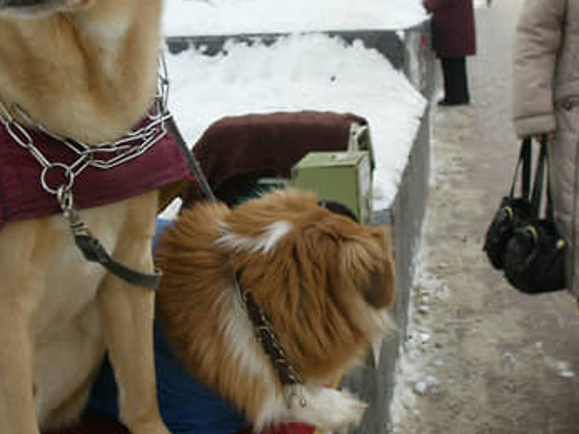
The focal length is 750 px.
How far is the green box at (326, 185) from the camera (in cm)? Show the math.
Edge pixels: (290, 182), (372, 182)
Actual size ≈ 29.9 cm
Size in pixels = 372 − 290 = 82 px
Distance from the camera = focal length × actual size ÷ size in pixels = 750 × 29.9 ÷ 82 = 273.5 cm
